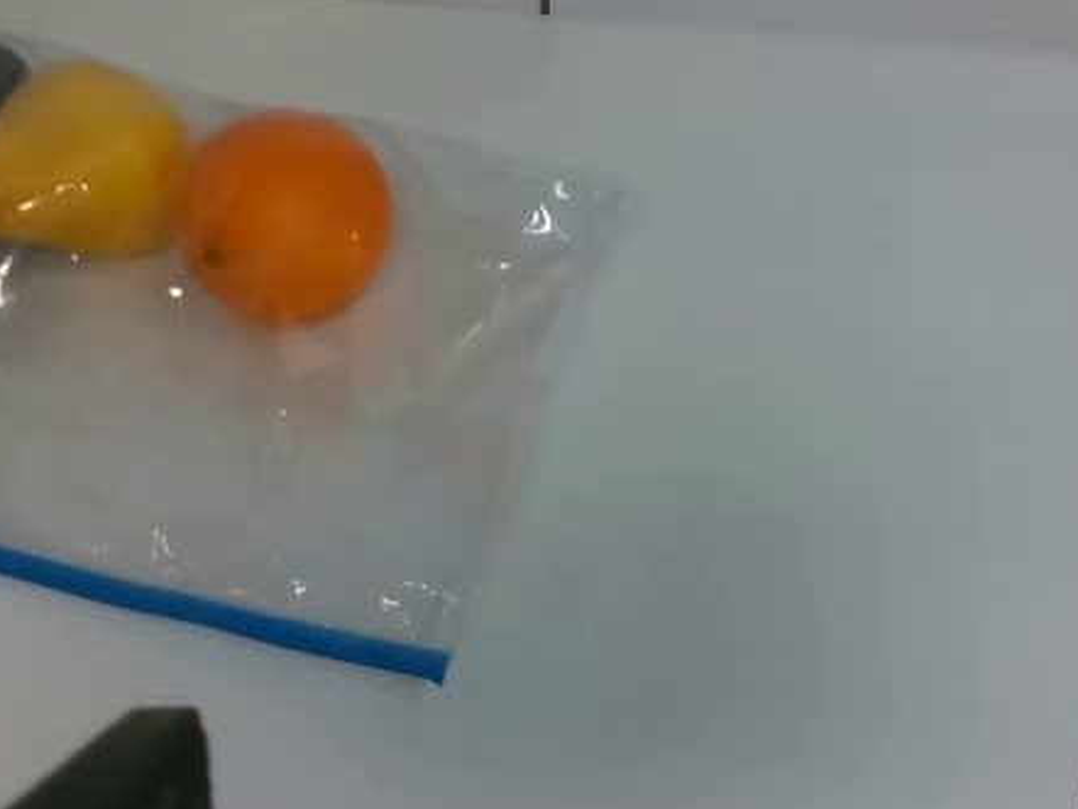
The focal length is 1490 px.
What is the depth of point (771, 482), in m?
0.498
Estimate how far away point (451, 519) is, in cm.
48.6
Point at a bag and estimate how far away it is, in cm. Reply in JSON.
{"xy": [189, 358], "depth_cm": 52.6}
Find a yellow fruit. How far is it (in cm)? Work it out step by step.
Location: (69, 169)
Edge pixels: (46, 244), (81, 61)
Span in the image = √((81 − 46)² + (244 − 61)²) = 186 px
Actual span ≈ 6.8 cm
Distance = focal length × actual span ÷ span in the image = 1490 × 6.8 ÷ 186 = 54.5 cm
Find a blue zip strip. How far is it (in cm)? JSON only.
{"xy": [331, 644], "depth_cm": 44.0}
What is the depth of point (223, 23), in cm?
66.1
